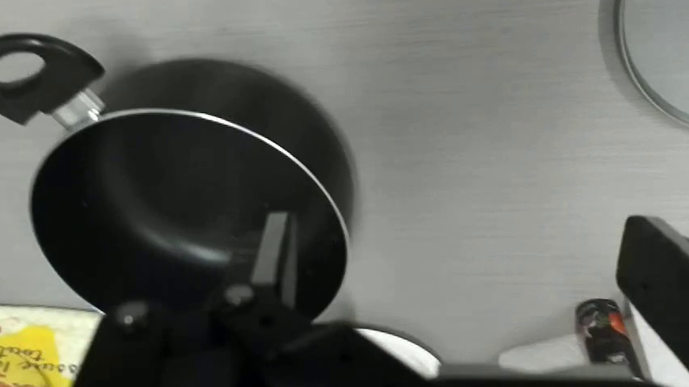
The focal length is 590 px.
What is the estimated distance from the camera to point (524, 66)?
0.449 meters

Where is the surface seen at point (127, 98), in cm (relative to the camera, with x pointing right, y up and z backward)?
(-14.6, 6.4, -39.7)

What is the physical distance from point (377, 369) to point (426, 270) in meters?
0.512

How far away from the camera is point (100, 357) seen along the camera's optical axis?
0.098 meters

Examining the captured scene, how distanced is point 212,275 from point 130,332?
490mm

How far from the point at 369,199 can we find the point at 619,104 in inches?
8.72

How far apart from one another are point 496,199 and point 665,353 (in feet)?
0.681

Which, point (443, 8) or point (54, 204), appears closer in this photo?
point (443, 8)

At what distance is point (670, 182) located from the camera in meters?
0.503

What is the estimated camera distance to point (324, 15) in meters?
0.436

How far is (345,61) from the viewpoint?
45.8 cm

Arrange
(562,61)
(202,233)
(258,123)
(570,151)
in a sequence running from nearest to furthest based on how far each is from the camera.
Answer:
1. (258,123)
2. (562,61)
3. (570,151)
4. (202,233)

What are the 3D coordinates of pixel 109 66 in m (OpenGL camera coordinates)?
(-0.191, 0.103, -0.479)

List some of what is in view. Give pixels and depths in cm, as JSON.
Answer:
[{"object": "pot", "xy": [189, 192], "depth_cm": 55.0}, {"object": "counter", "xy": [456, 37], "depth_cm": 43.8}]

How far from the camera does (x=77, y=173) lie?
0.491 m

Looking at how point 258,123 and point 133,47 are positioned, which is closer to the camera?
point 258,123

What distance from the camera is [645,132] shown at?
474 mm

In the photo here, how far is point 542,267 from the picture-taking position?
57.7cm
